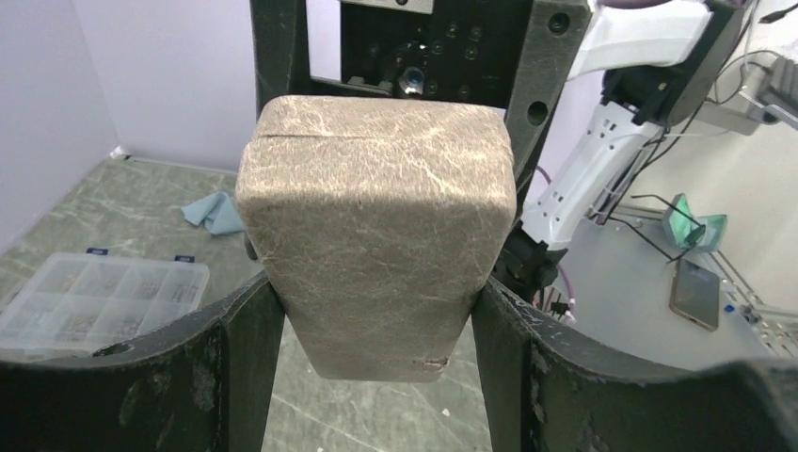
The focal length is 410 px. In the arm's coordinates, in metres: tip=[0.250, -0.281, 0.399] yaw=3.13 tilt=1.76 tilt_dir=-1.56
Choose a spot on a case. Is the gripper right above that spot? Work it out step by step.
Case: at (376, 244)
Going straight down, the gripper lands at: (368, 359)
Gap right in the image ≈ -0.005 m
Gap up in the image ≈ -0.029 m (measured parallel to the ground, though from here the point appears above the landing spot)
Image right, in the arm's axes = (cos(yaw), sin(yaw)) = (cos(3.13), sin(3.13)) = (-1.000, 0.012)
Image up, in the arm's axes = (-sin(yaw), cos(yaw)) = (-0.012, -1.000)
Move = gap right * image right + gap up * image up = -0.005 * (-1.000, 0.012) + (-0.029) * (-0.012, -1.000) = (0.005, 0.029) m
New position = tip + move = (0.250, -0.281) + (0.005, 0.029) = (0.255, -0.252) m
Length of the move = sqrt(0.005^2 + 0.029^2) = 0.029 m
Lined up (within 0.02 m)? 0.029 >= 0.02, so no
